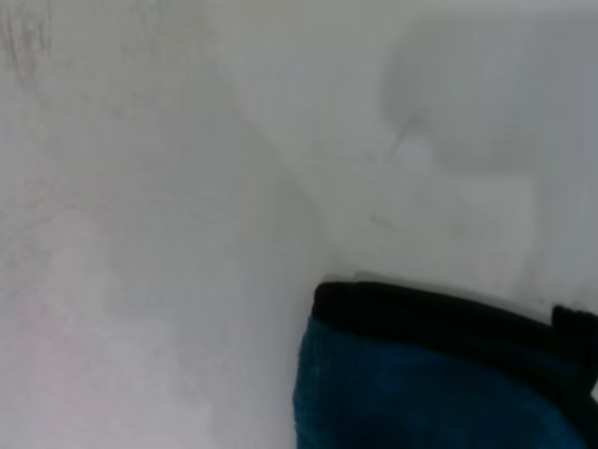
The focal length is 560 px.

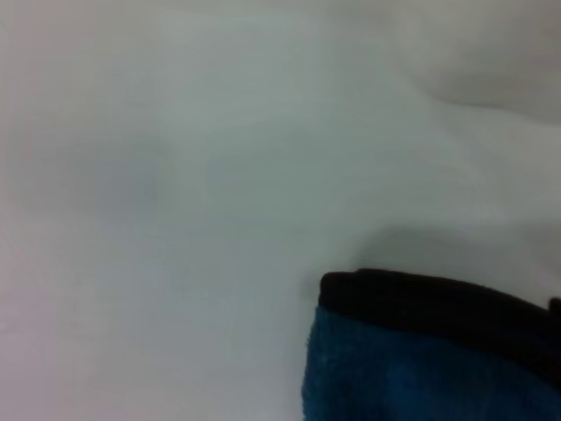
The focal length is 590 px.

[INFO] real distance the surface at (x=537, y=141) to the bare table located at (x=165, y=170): 5.0 in
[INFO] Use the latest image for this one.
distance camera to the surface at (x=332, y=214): 7.9 in
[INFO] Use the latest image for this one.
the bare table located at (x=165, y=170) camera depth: 8.0 in
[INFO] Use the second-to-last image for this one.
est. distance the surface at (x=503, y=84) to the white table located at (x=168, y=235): 4.6 in
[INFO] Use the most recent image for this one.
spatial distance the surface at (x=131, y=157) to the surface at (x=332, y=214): 2.8 in
